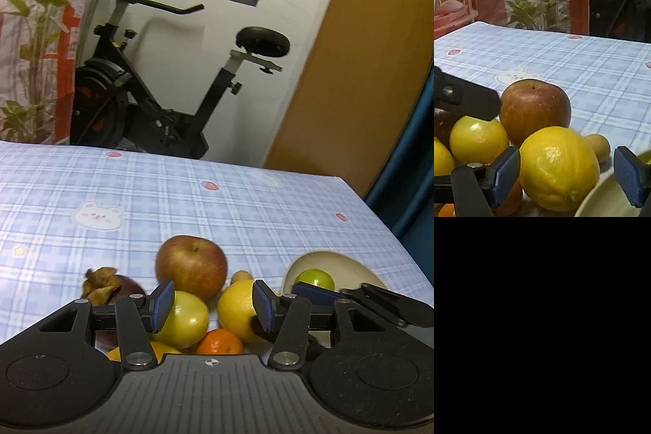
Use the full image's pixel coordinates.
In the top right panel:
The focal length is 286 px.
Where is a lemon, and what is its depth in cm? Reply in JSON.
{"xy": [559, 169], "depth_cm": 16.0}
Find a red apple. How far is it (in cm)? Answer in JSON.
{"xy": [534, 109], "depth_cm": 21.4}
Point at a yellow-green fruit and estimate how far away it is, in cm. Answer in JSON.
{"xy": [478, 139], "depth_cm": 18.5}
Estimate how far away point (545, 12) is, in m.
1.129
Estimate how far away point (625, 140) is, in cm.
24.6
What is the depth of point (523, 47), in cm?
47.8
